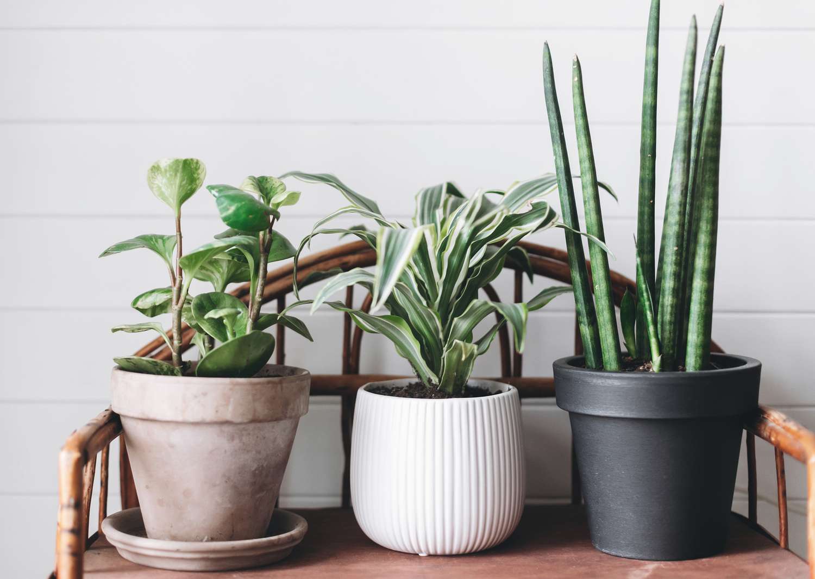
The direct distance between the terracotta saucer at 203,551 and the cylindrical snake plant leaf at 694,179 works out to 462 millimetres.
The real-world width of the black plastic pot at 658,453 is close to 137 millimetres.
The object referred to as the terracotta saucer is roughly 138 millimetres long.
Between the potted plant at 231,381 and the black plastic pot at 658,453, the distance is 316 millimetres.
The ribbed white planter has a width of 131 millimetres.
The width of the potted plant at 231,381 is 142 millimetres.
